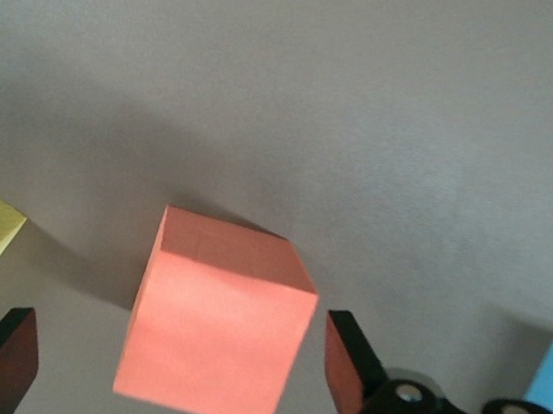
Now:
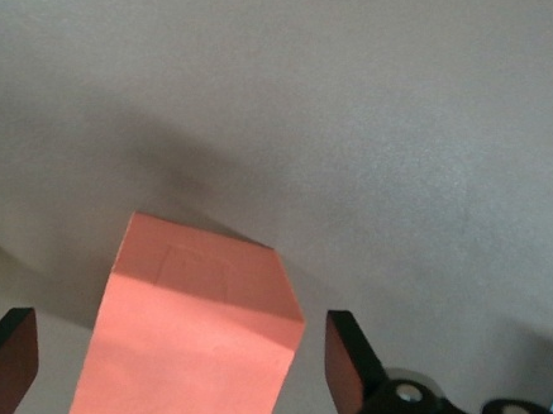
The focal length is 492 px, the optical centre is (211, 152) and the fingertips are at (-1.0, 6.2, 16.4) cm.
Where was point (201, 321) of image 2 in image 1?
[231, 292]
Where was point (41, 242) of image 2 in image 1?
[84, 230]
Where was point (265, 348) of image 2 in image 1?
[284, 316]
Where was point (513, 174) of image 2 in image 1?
[496, 177]
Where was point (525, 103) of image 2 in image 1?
[507, 115]
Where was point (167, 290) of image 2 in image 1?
[204, 265]
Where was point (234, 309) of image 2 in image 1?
[259, 282]
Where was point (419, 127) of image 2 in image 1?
[415, 135]
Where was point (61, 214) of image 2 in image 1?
[103, 206]
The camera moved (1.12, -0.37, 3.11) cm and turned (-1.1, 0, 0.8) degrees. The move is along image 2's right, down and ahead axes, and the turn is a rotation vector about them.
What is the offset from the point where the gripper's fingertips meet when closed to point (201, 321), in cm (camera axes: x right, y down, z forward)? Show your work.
In image 1: (231, 292)
Lens distortion: small
Corrected for the turn = (231, 292) rotated by (1.1, 0, -0.8) degrees = (233, 282)
Disparity in y = 282 − 321 = -39 px
Pixels from centre = 282 − 152 = 130 px
Depth = (focal length × move down − pixels from centre × move ahead) ÷ disparity = (492 × (-0.37) − 130 × 3.11) ÷ (-39) = (-182.04 − 404.3) ÷ (-39) = -586.34 ÷ (-39) = 15.0 cm
Right of the camera = (x − centre x) × depth ÷ focal length = (201 − 211) × 15.0 ÷ 492 = -0.3 cm
Down from the camera = (y − centre y) × depth ÷ focal length = (321 − 152) × 15.0 ÷ 492 = 5.2 cm
From the fingertips = (right, down, depth) − fingertips = (-0.3, 5.2, 15.0) − (-1.0, 6.2, 16.4) = (0.7, -1.0, -1.4) cm
If I closed now, would that point be between the fingertips? maybe
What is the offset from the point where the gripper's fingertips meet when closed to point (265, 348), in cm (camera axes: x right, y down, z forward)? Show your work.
In image 1: (284, 316)
Lens distortion: small
Corrected for the turn = (284, 316) rotated by (1.1, 0, -0.8) degrees = (286, 305)
Disparity in y = 305 − 348 = -43 px
Pixels from centre = 305 − 152 = 153 px
Depth = (focal length × move down − pixels from centre × move ahead) ÷ disparity = (492 × (-0.37) − 153 × 3.11) ÷ (-43) = (-182.04 − 475.83) ÷ (-43) = -657.87 ÷ (-43) = 15.3 cm
Right of the camera = (x − centre x) × depth ÷ focal length = (265 − 211) × 15.3 ÷ 492 = 1.7 cm
Down from the camera = (y − centre y) × depth ÷ focal length = (348 − 152) × 15.3 ÷ 492 = 6.1 cm
From the fingertips = (right, down, depth) − fingertips = (1.7, 6.1, 15.3) − (-1.0, 6.2, 16.4) = (2.7, -0.1, -1.1) cm
If I closed now, would that point be between the fingertips? maybe
